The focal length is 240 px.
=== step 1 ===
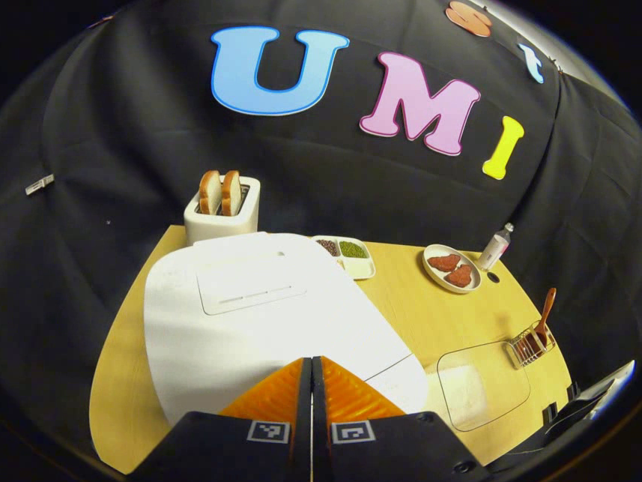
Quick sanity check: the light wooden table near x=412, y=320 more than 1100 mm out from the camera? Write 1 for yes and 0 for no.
0

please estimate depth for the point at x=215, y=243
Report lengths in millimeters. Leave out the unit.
278

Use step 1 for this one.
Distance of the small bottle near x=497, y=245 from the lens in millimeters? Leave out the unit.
623

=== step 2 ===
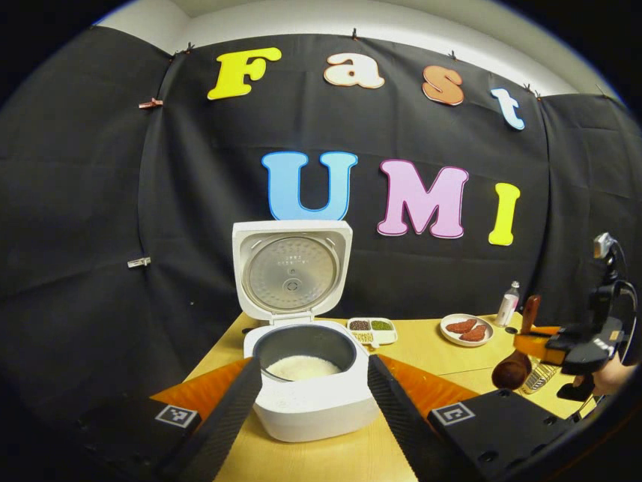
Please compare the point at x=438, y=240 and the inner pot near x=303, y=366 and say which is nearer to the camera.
inner pot near x=303, y=366

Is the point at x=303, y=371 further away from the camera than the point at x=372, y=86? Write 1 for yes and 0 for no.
0

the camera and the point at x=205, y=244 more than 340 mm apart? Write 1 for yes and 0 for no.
1

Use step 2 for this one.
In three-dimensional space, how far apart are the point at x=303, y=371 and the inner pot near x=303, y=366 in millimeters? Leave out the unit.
16

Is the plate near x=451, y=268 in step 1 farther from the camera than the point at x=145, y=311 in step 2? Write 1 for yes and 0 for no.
0

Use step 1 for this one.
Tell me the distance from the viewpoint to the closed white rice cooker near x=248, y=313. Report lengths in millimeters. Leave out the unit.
199

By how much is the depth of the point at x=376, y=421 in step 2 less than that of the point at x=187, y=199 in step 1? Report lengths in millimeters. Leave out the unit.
241

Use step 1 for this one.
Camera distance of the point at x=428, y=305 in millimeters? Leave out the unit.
501

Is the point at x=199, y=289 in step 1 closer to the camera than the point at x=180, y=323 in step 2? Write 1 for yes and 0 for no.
1

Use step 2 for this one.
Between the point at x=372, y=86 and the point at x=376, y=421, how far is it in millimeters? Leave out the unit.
1114

